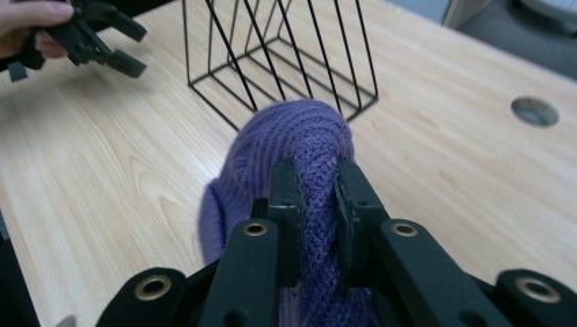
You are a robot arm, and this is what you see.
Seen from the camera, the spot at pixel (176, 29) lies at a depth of 48 cm.
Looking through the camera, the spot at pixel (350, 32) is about 45 cm away.
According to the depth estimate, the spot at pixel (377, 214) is 8 cm from the camera.
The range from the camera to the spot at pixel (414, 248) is 6 cm.
